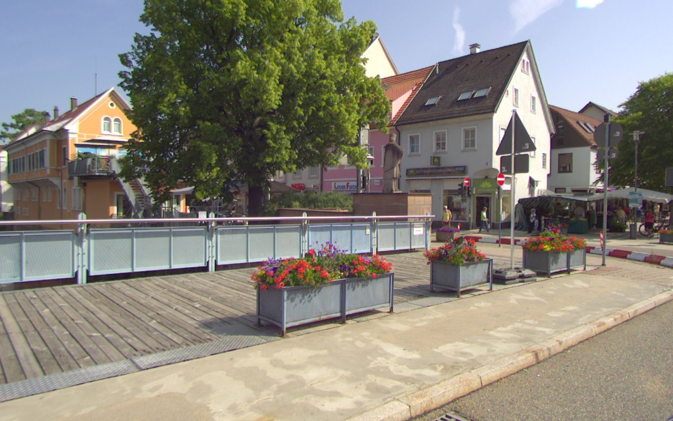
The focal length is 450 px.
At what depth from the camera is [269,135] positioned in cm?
1802

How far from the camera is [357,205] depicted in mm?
14857

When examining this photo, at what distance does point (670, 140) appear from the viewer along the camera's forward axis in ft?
89.2

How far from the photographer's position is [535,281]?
26.7 ft

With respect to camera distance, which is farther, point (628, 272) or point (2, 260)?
point (628, 272)

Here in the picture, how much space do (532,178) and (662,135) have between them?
919 centimetres

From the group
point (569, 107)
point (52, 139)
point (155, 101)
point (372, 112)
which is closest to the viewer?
point (155, 101)

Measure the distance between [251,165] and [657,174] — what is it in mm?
24804

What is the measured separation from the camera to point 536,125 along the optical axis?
118ft

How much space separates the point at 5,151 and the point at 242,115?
175 ft

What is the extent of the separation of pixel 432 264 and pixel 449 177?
85.1 feet

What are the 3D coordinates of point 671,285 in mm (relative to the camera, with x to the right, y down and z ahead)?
(5744, 1239, 8113)

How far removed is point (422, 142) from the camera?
33830 mm

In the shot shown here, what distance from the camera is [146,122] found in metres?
20.3

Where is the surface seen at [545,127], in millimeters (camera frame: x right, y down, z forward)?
(16946, -6468, 37546)

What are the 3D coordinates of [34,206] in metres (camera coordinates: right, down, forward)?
(-34.72, -0.42, 50.17)

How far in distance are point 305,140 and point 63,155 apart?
3177 centimetres

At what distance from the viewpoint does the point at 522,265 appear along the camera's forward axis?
985cm

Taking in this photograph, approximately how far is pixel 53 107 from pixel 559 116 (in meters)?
56.8

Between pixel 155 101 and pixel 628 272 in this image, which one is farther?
pixel 155 101

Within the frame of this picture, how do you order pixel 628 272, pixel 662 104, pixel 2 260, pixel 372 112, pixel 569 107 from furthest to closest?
pixel 569 107
pixel 662 104
pixel 372 112
pixel 628 272
pixel 2 260

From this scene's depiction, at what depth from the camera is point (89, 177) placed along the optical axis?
3589 centimetres

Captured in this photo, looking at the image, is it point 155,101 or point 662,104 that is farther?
point 662,104
